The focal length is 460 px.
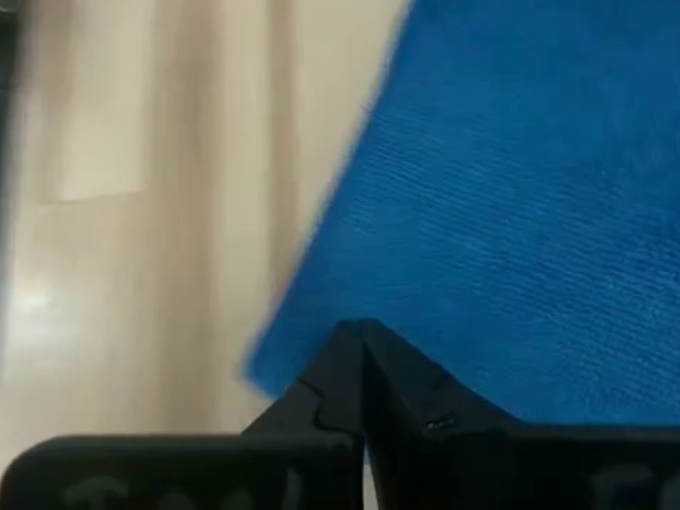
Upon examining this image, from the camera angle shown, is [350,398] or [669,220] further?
[669,220]

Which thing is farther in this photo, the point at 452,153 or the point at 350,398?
the point at 452,153

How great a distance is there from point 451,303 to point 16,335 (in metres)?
0.139

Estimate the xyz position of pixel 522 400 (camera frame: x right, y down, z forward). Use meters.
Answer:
(0.042, 0.034, 0.110)

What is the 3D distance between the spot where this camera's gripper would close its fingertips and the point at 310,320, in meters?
0.018

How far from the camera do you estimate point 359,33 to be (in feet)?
0.467

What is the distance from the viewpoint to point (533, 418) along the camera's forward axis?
0.108 m

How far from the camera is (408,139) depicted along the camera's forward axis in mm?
129

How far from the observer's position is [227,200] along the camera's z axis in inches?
5.49

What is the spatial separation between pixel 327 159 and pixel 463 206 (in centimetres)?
4.1

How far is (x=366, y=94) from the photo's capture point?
5.40 inches

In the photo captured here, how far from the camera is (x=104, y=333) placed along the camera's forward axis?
0.453ft

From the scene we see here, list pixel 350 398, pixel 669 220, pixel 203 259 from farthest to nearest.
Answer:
pixel 203 259 > pixel 669 220 > pixel 350 398

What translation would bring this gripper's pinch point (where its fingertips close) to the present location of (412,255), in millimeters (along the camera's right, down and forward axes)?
(16, -19, 12)

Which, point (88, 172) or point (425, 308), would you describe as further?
point (88, 172)

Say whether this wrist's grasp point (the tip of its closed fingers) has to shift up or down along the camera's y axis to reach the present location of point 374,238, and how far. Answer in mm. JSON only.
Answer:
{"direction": "up", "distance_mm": 23}

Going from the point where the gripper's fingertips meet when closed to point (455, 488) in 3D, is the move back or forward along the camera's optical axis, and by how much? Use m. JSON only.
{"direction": "back", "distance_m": 0.058}

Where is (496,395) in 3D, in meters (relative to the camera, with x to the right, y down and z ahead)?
(0.037, 0.033, 0.111)

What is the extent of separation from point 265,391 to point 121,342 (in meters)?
0.050

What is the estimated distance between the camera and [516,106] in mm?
125

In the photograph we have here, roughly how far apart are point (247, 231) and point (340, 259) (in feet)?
0.100

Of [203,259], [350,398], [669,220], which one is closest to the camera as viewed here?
[350,398]

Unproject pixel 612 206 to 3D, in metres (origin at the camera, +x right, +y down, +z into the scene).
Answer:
(0.066, -0.012, 0.115)

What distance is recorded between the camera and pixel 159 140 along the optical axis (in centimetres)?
15.0

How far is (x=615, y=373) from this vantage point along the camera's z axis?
10.7 cm

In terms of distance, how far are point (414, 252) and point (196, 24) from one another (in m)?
0.112
